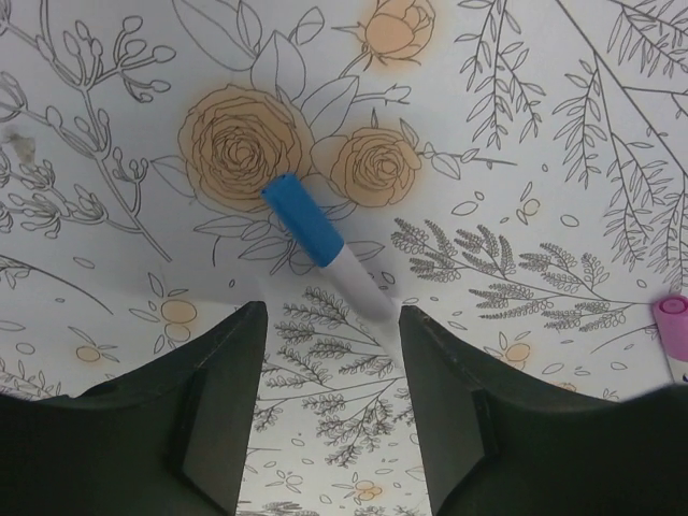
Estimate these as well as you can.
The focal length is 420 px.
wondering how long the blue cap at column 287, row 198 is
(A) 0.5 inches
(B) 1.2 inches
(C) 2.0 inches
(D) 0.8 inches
(B) 1.2 inches
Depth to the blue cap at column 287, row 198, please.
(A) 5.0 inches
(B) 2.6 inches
(A) 5.0 inches
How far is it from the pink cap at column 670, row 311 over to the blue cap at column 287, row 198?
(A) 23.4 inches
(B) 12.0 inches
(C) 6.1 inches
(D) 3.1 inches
(C) 6.1 inches
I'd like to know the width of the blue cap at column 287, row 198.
0.4 inches
